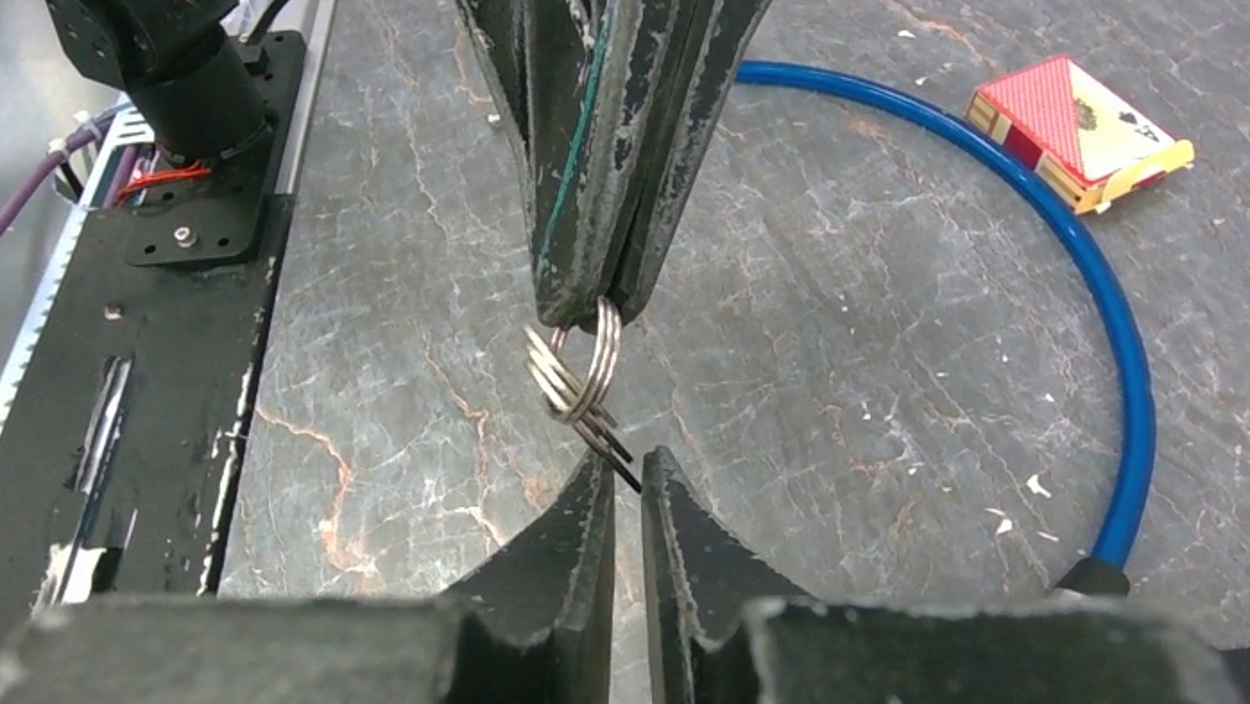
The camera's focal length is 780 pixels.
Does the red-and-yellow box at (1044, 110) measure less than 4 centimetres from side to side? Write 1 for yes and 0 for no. 0
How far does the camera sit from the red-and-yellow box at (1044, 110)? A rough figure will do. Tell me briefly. Close to 42 centimetres.
